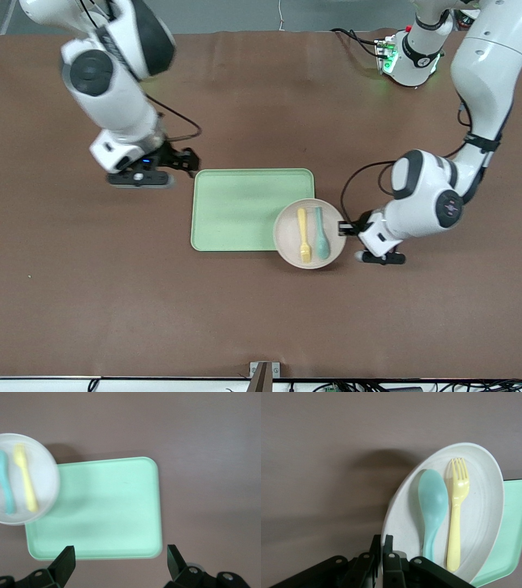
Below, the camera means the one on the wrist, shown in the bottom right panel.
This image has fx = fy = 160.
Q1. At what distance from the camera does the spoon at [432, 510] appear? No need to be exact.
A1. 16 cm

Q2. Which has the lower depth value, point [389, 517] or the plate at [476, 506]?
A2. point [389, 517]

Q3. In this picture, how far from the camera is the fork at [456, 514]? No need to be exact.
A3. 20 cm

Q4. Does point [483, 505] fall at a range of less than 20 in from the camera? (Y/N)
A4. Y

